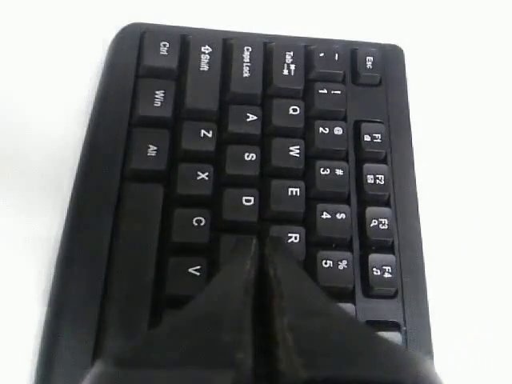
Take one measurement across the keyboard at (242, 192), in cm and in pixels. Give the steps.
True size ≈ 14.5 cm
Endpoints: (70, 206), (414, 180)
Apparent size = √((414 - 70)² + (206 - 180)²) = 345 px
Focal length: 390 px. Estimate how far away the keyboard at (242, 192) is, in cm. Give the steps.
Distance from the camera = focal length × true size / apparent size = 390 × 14.5 / 345 = 16.4 cm
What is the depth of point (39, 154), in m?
0.174
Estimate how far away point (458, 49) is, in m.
0.221
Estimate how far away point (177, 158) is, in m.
0.165
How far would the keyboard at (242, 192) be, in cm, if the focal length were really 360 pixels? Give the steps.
Distance from the camera = focal length × true size / apparent size = 360 × 14.5 / 345 = 15.1 cm
